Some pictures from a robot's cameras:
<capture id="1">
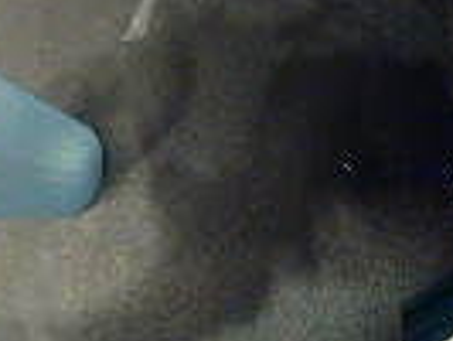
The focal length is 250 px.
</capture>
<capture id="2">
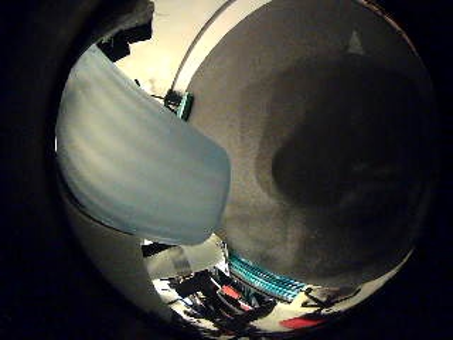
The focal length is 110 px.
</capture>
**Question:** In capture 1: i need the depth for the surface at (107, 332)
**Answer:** 142 millimeters

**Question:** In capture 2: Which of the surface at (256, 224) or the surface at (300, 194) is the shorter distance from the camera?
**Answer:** the surface at (300, 194)

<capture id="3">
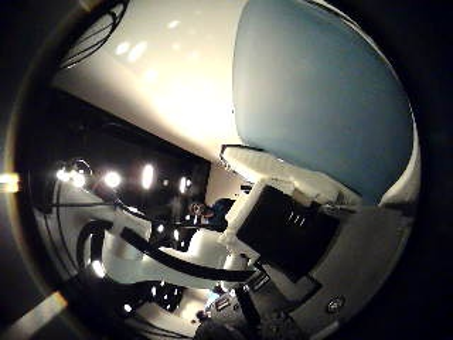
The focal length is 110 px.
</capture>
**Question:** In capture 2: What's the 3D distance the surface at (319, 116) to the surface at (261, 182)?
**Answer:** 97 millimeters

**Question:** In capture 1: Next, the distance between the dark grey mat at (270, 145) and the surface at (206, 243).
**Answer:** 62 millimeters

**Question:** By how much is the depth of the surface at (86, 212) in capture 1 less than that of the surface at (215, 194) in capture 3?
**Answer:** 5211 millimeters

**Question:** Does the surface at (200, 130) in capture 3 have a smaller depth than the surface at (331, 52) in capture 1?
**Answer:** no

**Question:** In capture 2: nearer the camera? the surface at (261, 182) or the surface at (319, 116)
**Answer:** the surface at (319, 116)

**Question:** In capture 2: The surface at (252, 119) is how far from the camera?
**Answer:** 158 millimeters

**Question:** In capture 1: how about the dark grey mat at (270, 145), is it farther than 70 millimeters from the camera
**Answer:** yes

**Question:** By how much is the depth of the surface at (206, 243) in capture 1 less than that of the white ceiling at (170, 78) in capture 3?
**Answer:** 662 millimeters

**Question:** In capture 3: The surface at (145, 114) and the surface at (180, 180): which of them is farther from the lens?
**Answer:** the surface at (180, 180)

